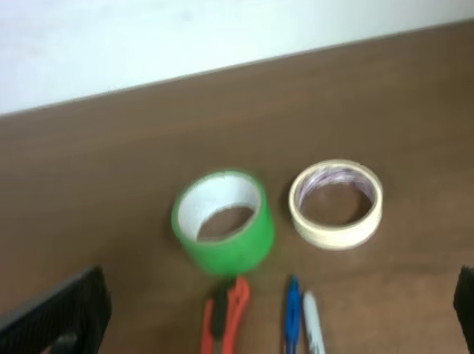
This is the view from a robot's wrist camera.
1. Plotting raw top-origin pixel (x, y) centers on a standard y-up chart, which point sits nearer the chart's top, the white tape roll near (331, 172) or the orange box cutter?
The orange box cutter.
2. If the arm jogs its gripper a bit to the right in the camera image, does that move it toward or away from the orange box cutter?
Away from.
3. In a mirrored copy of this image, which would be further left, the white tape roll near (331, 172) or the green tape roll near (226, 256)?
The white tape roll.
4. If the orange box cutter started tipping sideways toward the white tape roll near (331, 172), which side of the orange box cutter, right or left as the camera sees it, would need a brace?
Right.
